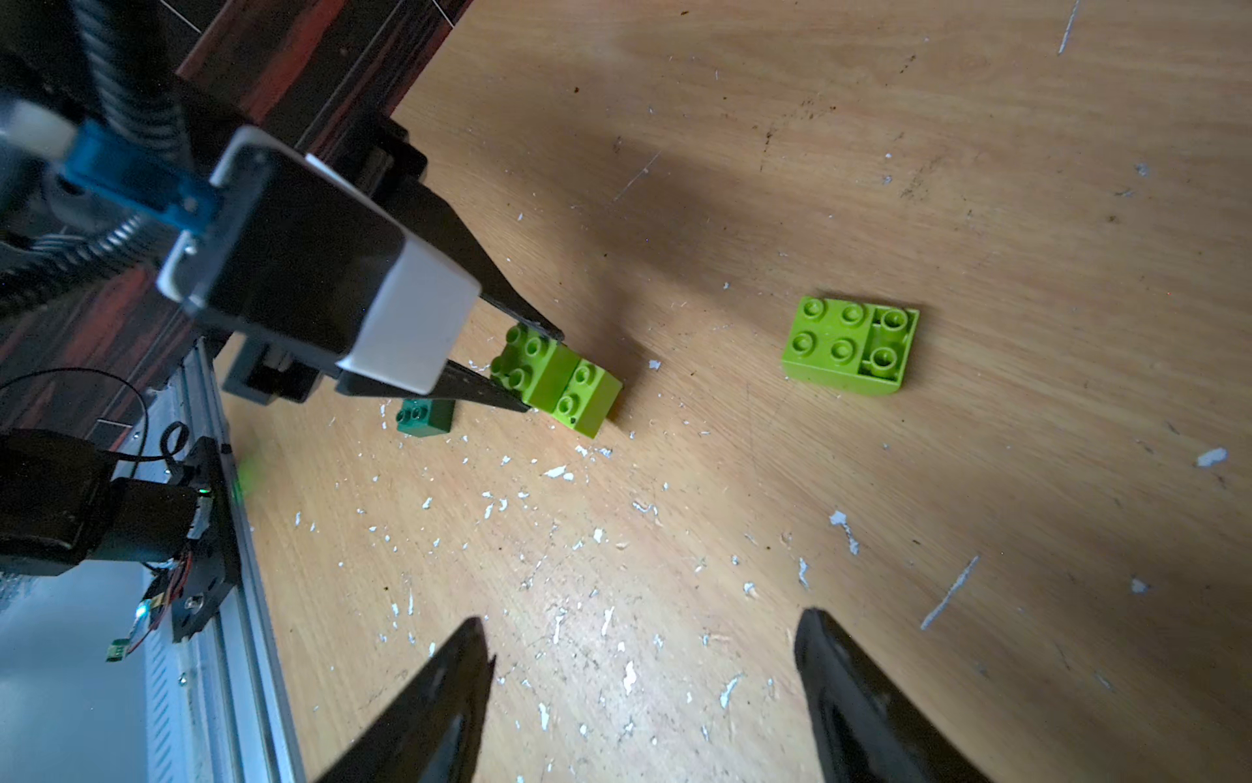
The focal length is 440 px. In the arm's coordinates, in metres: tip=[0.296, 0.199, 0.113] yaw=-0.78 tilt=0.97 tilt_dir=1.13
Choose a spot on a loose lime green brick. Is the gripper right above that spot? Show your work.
Loose lime green brick: at (849, 345)
Spot straight below the gripper: (749, 623)
Offset right in the image ≈ 0.056 m
Offset up in the image ≈ 0.098 m
Image right, in the arm's axes = (cos(yaw), sin(yaw)) = (cos(-0.78), sin(-0.78)) = (0.711, -0.703)
Image up, in the arm's axes = (-sin(yaw), cos(yaw)) = (0.703, 0.711)
Move = offset right × image right + offset up × image up = 0.056 × (0.711, -0.703) + 0.098 × (0.703, 0.711) = (0.109, 0.030) m
Goal = tip + move = (0.296, 0.199) + (0.109, 0.030) = (0.405, 0.229) m
Length of the move = √(0.109² + 0.030²) = 0.113 m
Lined up (within 0.02 m)? 0.113 ≥ 0.02, so no
